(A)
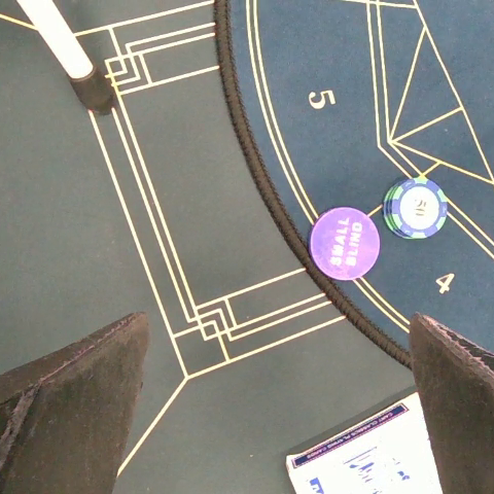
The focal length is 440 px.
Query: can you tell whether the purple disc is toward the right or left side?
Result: Right
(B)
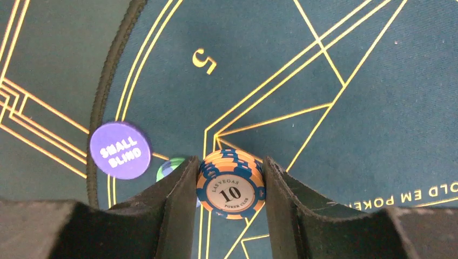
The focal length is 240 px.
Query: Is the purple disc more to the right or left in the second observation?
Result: Left
